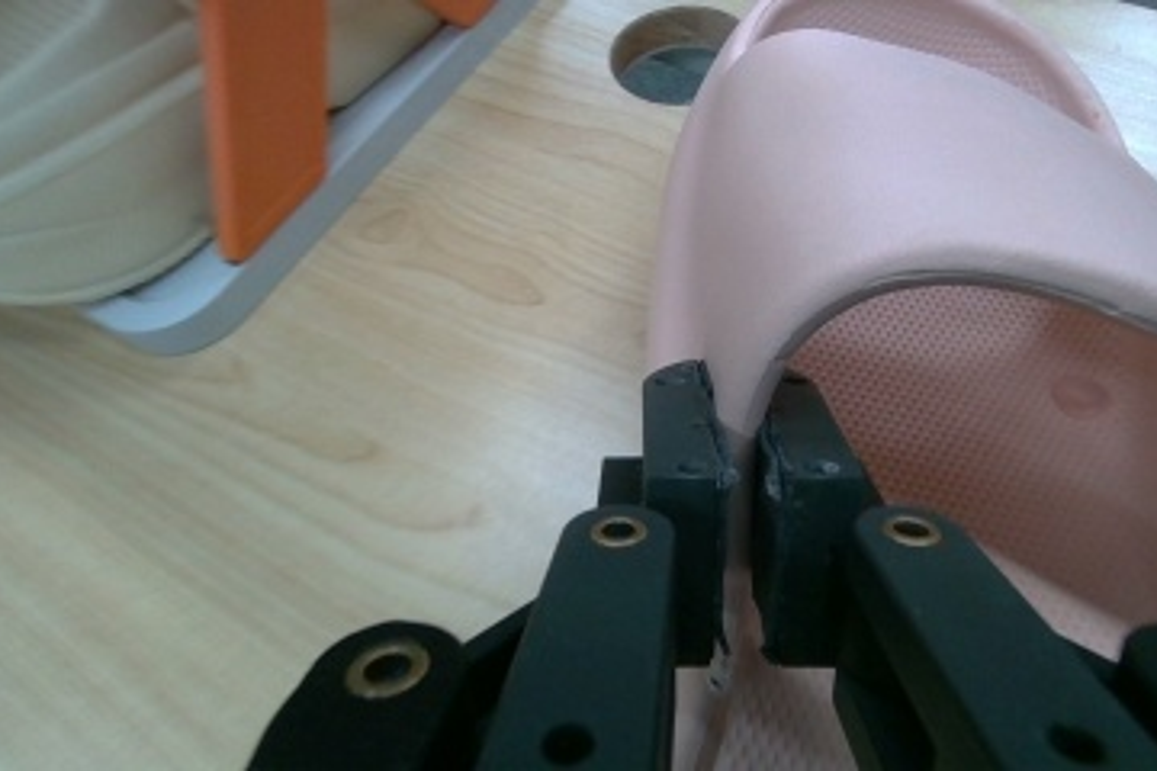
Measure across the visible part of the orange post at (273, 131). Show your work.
True span: about 3.0 cm
Edges: (210, 131), (326, 131)
Apparent span = 326 - 210 = 116 px
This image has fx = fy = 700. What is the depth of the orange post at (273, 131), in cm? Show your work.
Depth = focal length * true span / apparent span = 700 * 3.0 / 116 = 18.1 cm
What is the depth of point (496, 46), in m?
0.246
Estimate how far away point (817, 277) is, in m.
0.085
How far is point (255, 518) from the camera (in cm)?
17.1
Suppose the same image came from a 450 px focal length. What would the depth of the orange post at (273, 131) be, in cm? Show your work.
Depth = focal length * true span / apparent span = 450 * 3.0 / 116 = 11.6 cm
